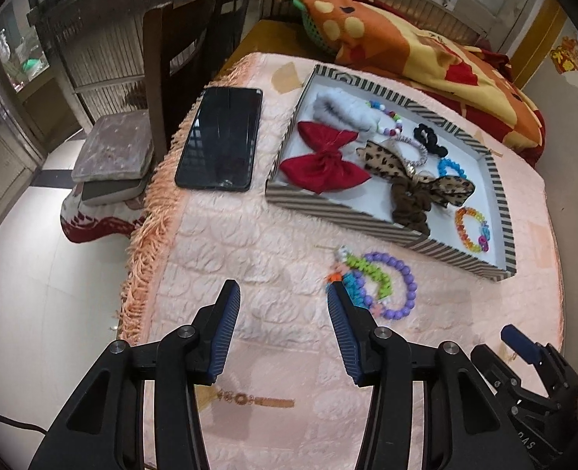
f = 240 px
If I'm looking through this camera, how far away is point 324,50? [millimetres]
Around 351 millimetres.
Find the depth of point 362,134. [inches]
Around 9.9 inches.
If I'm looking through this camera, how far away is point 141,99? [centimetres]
Around 69.6 centimetres.
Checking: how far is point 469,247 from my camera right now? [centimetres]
Around 23.6 centimetres.
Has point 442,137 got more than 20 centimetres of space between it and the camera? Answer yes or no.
Yes.
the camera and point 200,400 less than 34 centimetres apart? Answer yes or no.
Yes.
